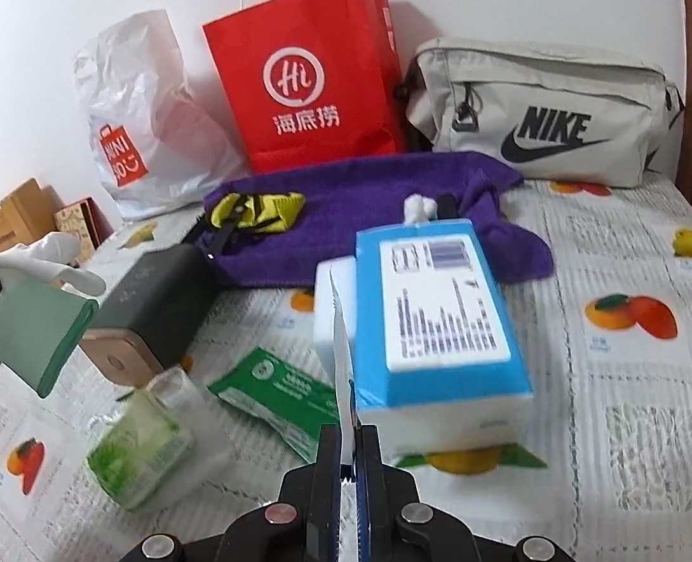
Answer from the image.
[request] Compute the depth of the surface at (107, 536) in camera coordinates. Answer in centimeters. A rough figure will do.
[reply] Roughly 19 cm from the viewpoint.
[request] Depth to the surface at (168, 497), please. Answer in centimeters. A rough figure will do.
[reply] The depth is 21 cm.
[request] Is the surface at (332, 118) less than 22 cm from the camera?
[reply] No.
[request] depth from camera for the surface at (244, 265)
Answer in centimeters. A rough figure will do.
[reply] Approximately 35 cm.
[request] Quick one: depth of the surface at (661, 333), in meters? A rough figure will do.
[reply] 0.23 m.
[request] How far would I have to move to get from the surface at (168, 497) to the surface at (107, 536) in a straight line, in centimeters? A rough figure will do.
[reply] Around 6 cm, point to point.
